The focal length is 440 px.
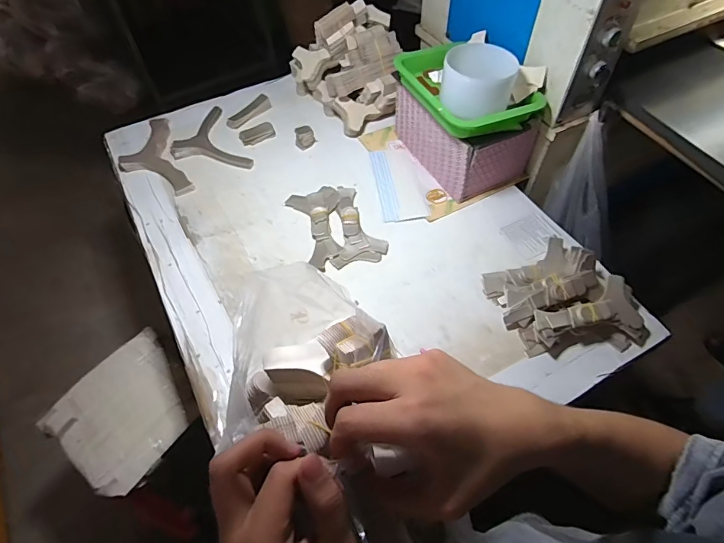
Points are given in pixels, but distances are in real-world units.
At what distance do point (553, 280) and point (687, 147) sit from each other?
31.0 cm

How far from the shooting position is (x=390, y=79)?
37.17 inches

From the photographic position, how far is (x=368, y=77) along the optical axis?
101.7 centimetres

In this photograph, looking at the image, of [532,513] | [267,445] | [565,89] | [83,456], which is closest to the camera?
[267,445]

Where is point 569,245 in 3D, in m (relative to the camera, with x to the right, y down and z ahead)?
(0.385, -0.048, 0.818)

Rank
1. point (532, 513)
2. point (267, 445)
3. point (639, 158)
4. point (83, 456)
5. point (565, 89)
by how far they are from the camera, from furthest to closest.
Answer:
1. point (639, 158)
2. point (83, 456)
3. point (565, 89)
4. point (532, 513)
5. point (267, 445)

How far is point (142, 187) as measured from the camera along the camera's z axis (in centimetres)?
92.9

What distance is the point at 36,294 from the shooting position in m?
1.701

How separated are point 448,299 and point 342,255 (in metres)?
0.209

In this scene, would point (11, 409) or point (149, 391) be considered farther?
point (11, 409)

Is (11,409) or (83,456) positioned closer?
(83,456)

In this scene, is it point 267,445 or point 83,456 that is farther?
point 83,456

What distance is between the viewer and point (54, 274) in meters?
1.943

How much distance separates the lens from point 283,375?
409 millimetres

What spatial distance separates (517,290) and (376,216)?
1.022 feet

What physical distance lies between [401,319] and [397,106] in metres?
0.499

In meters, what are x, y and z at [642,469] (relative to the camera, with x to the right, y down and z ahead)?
(0.217, 0.153, 0.341)

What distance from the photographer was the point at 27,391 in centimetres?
152.9

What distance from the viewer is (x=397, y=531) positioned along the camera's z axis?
316 mm

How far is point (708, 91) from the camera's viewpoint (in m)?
0.797

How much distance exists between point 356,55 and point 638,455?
0.955 metres

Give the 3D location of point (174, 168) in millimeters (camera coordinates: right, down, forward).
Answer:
(-410, -225, 961)

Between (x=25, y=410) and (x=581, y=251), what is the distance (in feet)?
5.756
